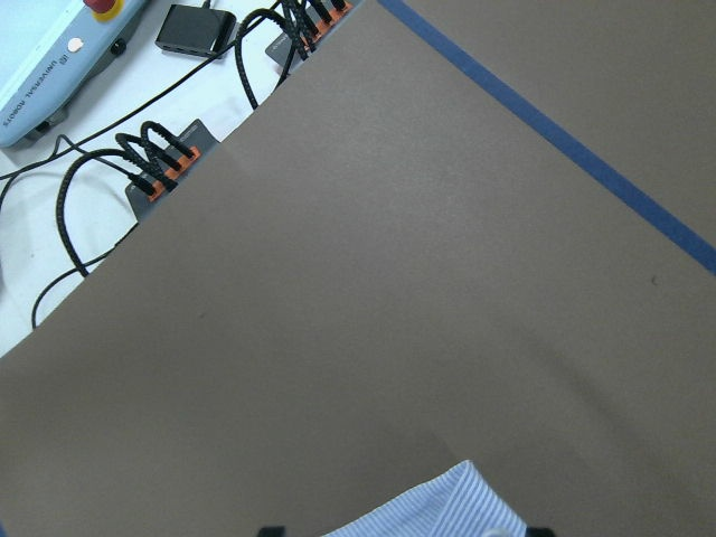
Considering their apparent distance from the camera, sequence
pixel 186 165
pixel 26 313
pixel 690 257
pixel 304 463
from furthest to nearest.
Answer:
pixel 26 313 > pixel 186 165 > pixel 304 463 > pixel 690 257

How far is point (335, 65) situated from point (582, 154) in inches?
6.25

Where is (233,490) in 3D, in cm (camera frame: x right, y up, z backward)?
(-6.9, -12.2, -28.1)

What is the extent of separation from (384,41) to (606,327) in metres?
0.21

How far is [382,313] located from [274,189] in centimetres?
10.4

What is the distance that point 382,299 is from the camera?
0.930 ft

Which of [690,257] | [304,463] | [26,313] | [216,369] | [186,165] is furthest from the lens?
[26,313]

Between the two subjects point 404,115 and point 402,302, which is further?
point 404,115

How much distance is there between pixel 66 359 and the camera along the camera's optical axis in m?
0.33

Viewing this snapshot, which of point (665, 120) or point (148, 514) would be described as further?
point (148, 514)

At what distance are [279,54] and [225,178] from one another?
0.17 metres

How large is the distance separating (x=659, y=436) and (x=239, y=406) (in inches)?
8.30

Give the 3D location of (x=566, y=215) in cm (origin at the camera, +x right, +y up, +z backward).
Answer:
(10.7, 2.7, -26.7)

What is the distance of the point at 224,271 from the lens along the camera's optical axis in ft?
1.03

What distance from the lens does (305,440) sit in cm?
27.7

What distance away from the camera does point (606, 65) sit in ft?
0.92

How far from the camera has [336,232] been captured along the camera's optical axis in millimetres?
300

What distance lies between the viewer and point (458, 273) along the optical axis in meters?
0.28

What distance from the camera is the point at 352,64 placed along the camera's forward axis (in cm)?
32.4

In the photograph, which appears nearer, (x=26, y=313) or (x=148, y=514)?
(x=148, y=514)

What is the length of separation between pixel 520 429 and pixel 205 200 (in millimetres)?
227

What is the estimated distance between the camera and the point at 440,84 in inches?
11.97

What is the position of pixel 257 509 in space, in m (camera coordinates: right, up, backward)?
(-0.054, -0.129, -0.275)
